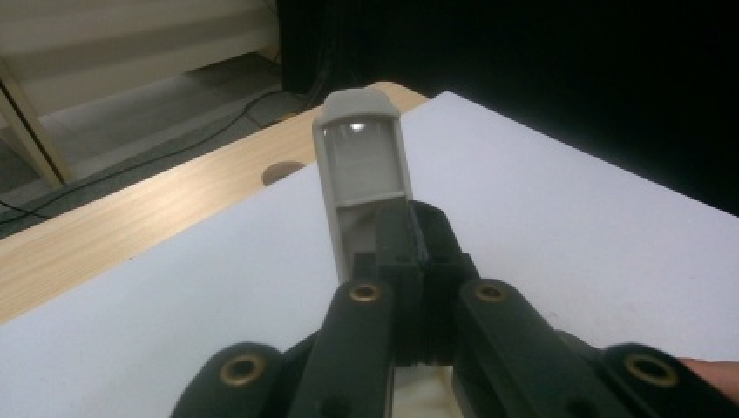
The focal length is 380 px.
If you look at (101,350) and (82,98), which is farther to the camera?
(82,98)

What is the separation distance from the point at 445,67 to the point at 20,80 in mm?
1169

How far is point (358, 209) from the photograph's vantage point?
0.467 ft

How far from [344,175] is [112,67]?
1.403 meters

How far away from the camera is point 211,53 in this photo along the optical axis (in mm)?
1429

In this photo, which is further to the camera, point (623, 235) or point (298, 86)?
point (298, 86)

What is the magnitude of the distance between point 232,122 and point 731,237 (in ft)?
5.330

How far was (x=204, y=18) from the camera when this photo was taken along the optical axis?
4.395 ft

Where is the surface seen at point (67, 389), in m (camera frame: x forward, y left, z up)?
(0.199, 0.161, -0.096)

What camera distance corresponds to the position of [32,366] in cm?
20.6

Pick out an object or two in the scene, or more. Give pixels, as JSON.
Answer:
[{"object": "clear window", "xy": [361, 173]}]

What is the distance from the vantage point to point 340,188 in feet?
0.468

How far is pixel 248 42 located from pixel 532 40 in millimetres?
1151

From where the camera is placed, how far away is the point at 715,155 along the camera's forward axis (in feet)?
2.212

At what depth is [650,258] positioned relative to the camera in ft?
1.004

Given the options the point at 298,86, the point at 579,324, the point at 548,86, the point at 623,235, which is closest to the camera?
the point at 579,324

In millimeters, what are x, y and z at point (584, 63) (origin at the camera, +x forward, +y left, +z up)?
(739, -423, 287)

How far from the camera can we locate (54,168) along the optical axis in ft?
4.040
